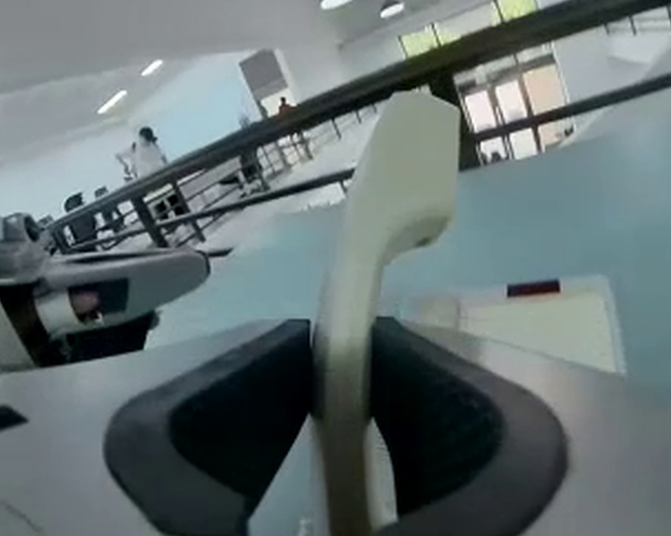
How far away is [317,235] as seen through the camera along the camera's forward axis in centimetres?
74.1

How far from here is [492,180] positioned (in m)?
0.58

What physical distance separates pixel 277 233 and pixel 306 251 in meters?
0.18

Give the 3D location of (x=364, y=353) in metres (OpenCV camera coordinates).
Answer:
(0.010, 0.029, 0.118)

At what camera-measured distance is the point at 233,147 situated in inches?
38.99

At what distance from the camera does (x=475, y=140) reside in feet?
2.32

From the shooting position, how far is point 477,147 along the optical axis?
720mm

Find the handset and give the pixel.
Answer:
[386, 227]

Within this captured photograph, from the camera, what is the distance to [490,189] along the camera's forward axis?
0.55m

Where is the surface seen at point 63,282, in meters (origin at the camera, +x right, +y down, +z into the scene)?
(-0.147, 0.018, 0.162)

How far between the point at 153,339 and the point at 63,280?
0.51 metres

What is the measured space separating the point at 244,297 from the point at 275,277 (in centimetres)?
6.7

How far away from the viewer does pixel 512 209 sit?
474mm

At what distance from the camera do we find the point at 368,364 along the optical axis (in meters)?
0.12

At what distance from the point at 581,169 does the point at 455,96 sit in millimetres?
342
